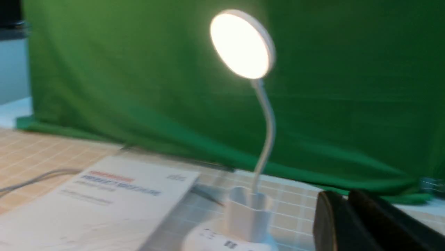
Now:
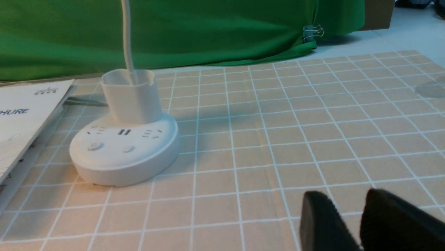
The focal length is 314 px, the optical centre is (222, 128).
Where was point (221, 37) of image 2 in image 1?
[333, 165]
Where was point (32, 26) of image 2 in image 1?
[178, 116]
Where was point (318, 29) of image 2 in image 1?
[437, 184]
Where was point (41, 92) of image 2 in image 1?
[172, 178]
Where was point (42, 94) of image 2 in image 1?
[172, 179]
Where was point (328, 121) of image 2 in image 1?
out of view
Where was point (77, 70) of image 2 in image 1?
[199, 157]
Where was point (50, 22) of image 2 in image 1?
[192, 117]
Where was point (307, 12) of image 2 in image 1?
[429, 166]
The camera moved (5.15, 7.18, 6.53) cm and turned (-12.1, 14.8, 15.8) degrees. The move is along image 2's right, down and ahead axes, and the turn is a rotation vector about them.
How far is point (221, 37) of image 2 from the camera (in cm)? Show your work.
Match in image 1: (333, 165)
Lens distortion: small
Without the rotation = (333, 165) rotated by (12.1, -14.8, -15.8) degrees = (245, 79)
Disparity in y = 79 − 37 = 42 px
Pixels from centre = 79 − 128 = -49 px
Depth = (focal length × move down − pixels from centre × move ahead) / disparity = (314 × 7.18 − (-49) × 6.53) / 42 = (2254.52 − (-319.97)) / 42 = 2574.49 / 42 = 61.3 cm
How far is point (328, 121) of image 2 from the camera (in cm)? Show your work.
Match in image 1: out of view, so can't triangulate
Depth by eye ≈ 44.5 cm
